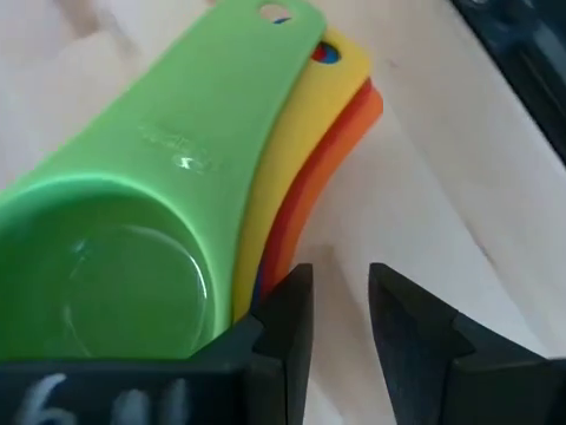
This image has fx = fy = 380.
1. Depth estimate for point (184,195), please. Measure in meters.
About 0.090 m.
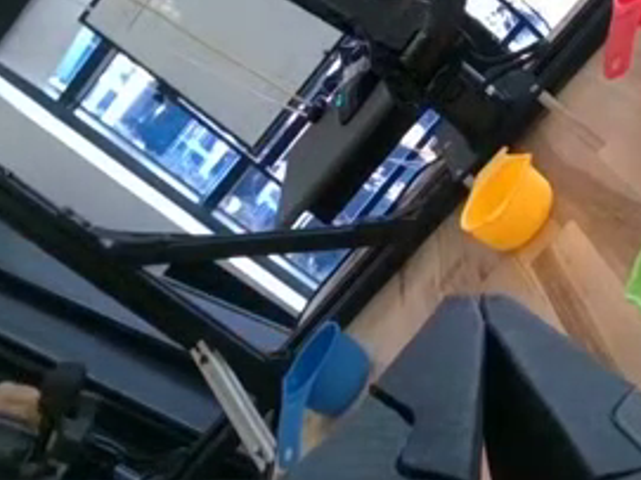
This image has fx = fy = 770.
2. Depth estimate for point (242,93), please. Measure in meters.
About 3.053 m.
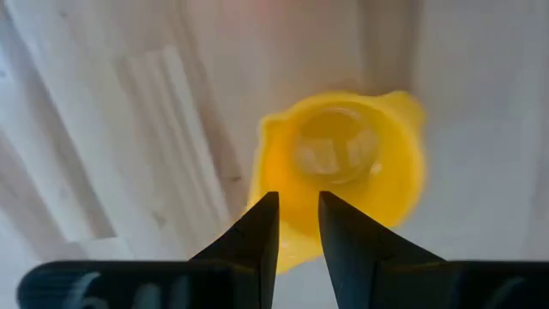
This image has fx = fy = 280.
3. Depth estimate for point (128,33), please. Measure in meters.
About 0.148 m.
